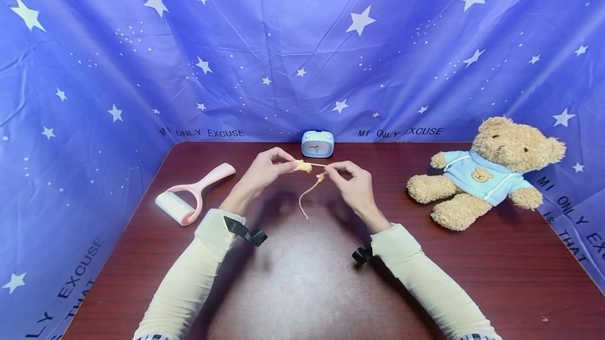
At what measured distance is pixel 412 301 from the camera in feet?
1.37

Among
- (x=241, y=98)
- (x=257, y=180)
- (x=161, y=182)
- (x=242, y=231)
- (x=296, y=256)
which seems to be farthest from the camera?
(x=161, y=182)

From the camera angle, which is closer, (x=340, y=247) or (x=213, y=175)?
(x=340, y=247)

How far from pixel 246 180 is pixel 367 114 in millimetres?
413

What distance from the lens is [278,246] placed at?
0.49 m

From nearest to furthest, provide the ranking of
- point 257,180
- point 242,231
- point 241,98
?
point 242,231 → point 257,180 → point 241,98

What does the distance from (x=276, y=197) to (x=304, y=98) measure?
11.14 inches

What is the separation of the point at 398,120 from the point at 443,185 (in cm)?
23.7

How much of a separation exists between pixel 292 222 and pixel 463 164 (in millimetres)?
438

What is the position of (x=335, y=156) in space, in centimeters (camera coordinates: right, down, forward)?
(11.1, -4.7, 68.3)

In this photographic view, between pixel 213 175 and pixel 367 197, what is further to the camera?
pixel 213 175

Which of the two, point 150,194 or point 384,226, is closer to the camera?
point 384,226

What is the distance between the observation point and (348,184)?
419 mm

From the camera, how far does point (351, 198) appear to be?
415 mm

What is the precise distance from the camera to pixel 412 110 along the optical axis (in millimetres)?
608

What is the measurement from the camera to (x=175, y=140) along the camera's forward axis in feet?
2.34

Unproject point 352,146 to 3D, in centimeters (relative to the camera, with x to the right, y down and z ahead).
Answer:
(17.1, -8.6, 71.4)

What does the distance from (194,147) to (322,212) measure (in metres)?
0.48

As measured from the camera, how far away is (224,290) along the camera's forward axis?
0.44m

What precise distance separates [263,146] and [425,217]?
532 millimetres

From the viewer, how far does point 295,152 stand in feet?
2.38

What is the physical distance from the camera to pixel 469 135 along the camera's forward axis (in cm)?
66.0

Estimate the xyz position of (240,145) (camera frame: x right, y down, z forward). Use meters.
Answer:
(-0.201, -0.092, 0.750)
